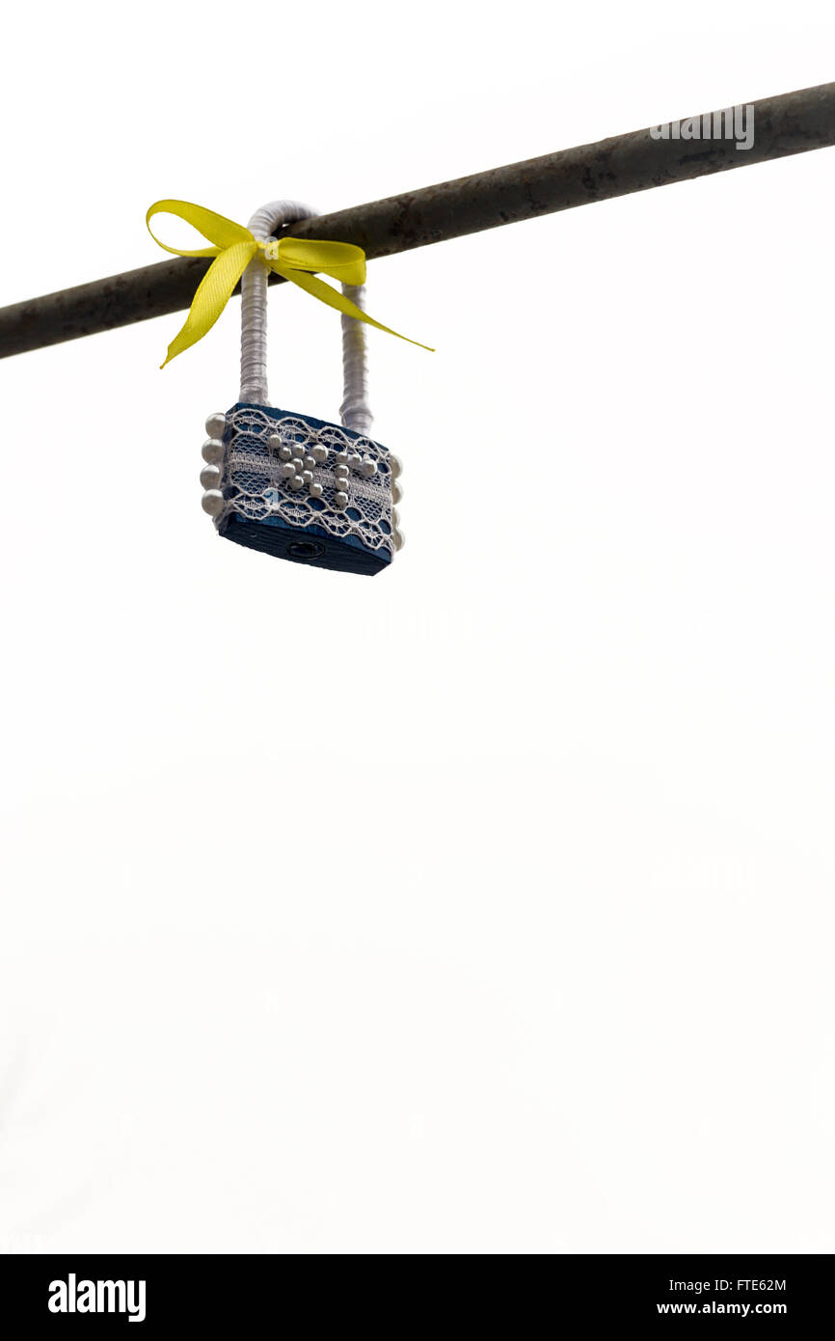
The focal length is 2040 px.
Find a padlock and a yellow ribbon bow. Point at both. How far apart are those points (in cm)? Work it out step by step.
Padlock: pixel (302, 453), depth ≈ 60.4 cm
Yellow ribbon bow: pixel (274, 257), depth ≈ 64.0 cm
Difference across the image ≈ 6.7 cm
Depth difference = 64.0 − 60.4 = 3.6 cm
Distance = √(difference across the image² + depth difference²) = √(6.7² + 3.6²) = 7.6 cm
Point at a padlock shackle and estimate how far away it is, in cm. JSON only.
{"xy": [257, 326], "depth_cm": 63.6}
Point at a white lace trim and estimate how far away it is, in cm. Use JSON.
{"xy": [299, 506], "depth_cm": 60.0}
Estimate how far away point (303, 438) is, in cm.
61.0
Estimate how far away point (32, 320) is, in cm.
64.0
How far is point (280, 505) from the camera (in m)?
0.597
